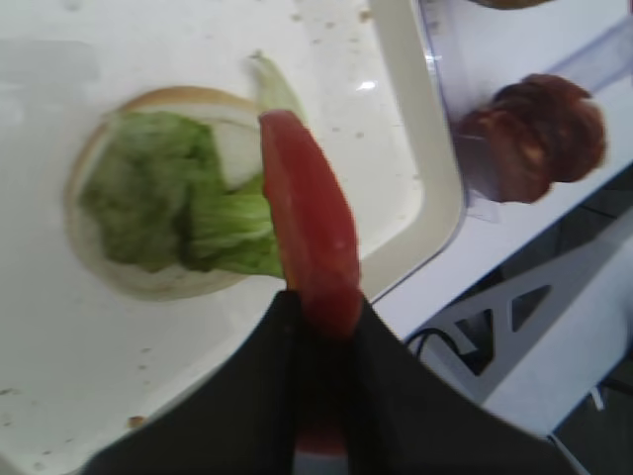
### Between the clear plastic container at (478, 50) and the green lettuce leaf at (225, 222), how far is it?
173 mm

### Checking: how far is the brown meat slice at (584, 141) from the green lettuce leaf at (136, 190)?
205 mm

